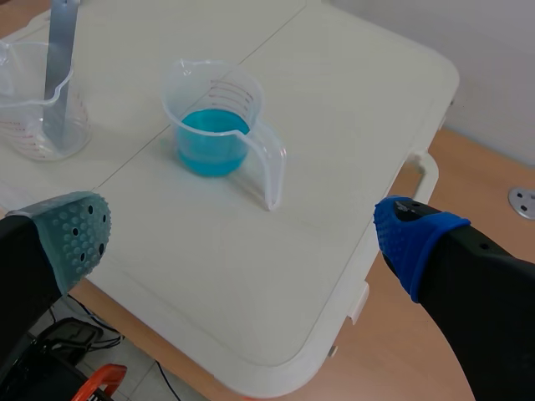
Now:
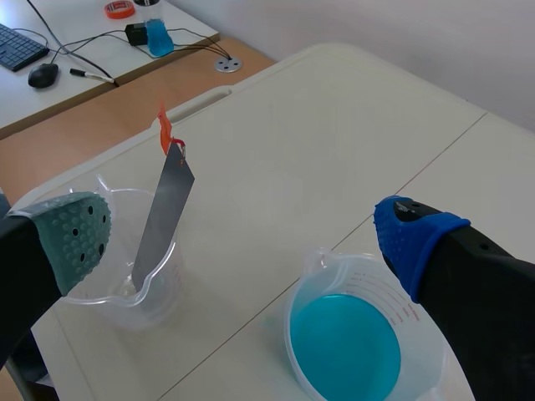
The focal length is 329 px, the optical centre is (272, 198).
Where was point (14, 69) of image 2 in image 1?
out of view
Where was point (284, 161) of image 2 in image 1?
[159, 43]
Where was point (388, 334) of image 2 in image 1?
[244, 128]
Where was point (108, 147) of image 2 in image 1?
out of view
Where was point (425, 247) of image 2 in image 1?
on the gripper
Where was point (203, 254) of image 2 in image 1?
[102, 110]
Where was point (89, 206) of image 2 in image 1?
on the gripper
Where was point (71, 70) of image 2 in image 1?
out of view
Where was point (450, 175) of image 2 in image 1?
[287, 42]
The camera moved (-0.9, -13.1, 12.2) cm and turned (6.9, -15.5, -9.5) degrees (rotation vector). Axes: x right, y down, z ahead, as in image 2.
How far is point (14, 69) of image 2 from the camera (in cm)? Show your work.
In image 1: out of view, so can't triangulate
Depth ≈ 86.0 cm
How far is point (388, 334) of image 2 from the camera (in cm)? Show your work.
In image 1: (244, 128)
Lens distortion: small
With the camera's turn undone = (244, 128) rotated by (-6.9, 15.5, 9.5) degrees = (342, 172)
Disparity in y = 172 − 334 = -162 px
Pixels from centre = 172 − 198 = -26 px
Depth = (focal length × move down − pixels from centre × move ahead) ÷ disparity = (329 × (-13.1) − (-26) × 12.2) ÷ (-162) = (-4309.9 − (-317.2)) ÷ (-162) = -3992.7 ÷ (-162) = 24.6 cm
